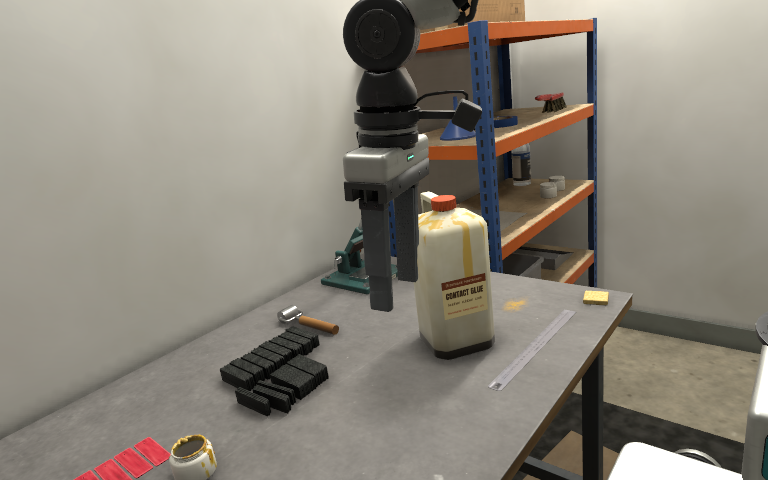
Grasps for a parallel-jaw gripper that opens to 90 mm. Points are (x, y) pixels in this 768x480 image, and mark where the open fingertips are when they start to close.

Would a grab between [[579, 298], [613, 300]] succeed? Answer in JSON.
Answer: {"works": true}

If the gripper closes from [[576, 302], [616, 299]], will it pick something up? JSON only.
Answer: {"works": true}

